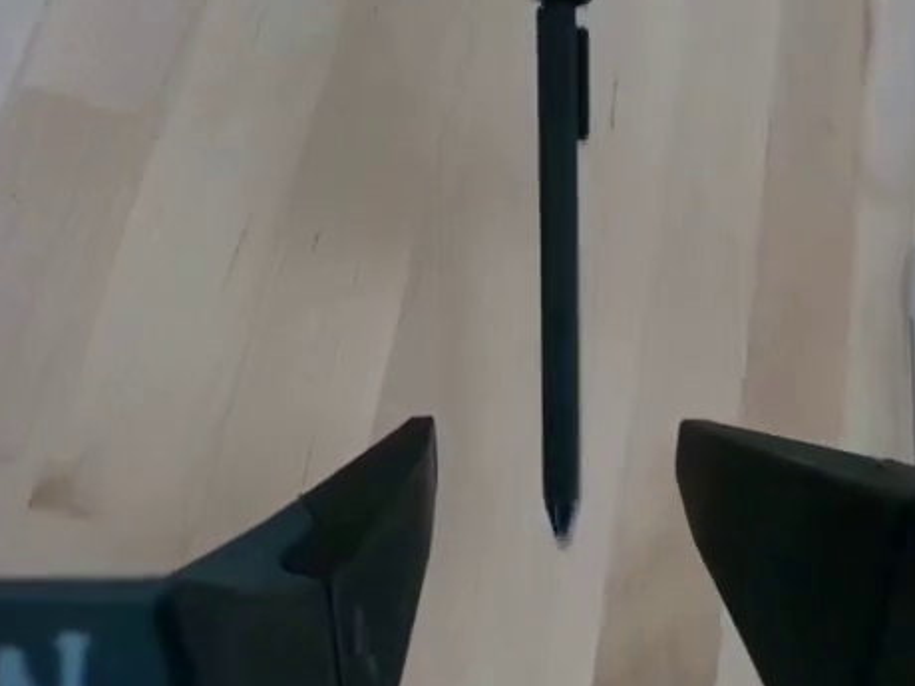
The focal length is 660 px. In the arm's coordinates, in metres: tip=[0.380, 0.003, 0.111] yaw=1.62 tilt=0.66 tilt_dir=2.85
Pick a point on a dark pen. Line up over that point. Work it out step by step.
Dark pen: at (561, 38)
Where the gripper would land: (432, 488)
Error right in the image: about 0.014 m
Error up in the image: about 0.107 m
Image right, in the arm's axes = (cos(yaw), sin(yaw)) = (cos(1.62), sin(1.62)) = (-0.049, 0.999)
Image up, in the arm's axes = (-sin(yaw), cos(yaw)) = (-0.999, -0.049)
Move = error right * image right + error up * image up = 0.014 * (-0.049, 0.999) + 0.107 * (-0.999, -0.049) = (-0.108, 0.009) m
Goal = tip + move = (0.380, 0.003) + (-0.108, 0.009) = (0.272, 0.012) m
Length of the move = sqrt((-0.108)^2 + 0.009^2) = 0.108 m
Lined up before the move (within 0.02 m)? 0.108 >= 0.02, so no
